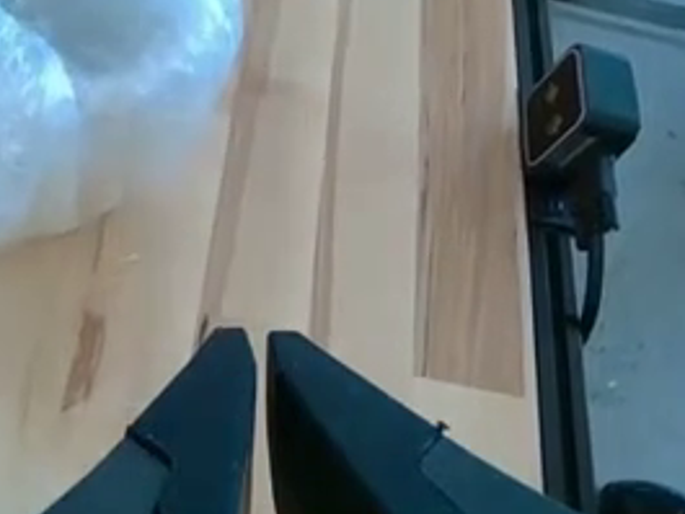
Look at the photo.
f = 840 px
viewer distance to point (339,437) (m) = 0.075
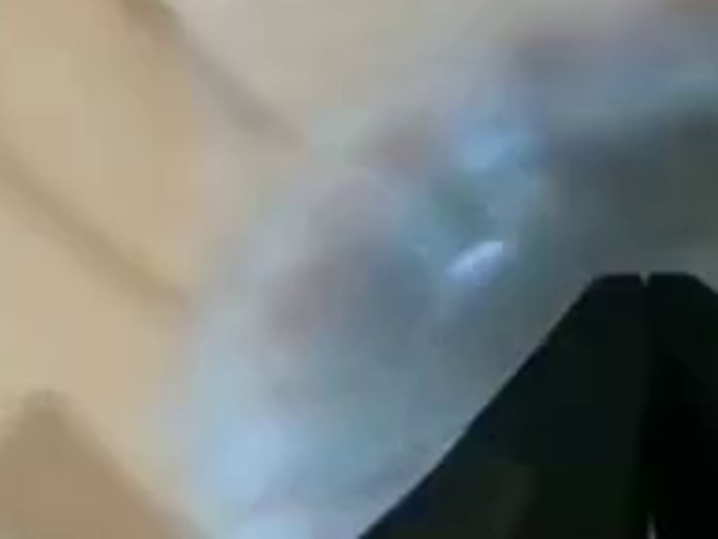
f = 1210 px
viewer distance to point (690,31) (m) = 0.178
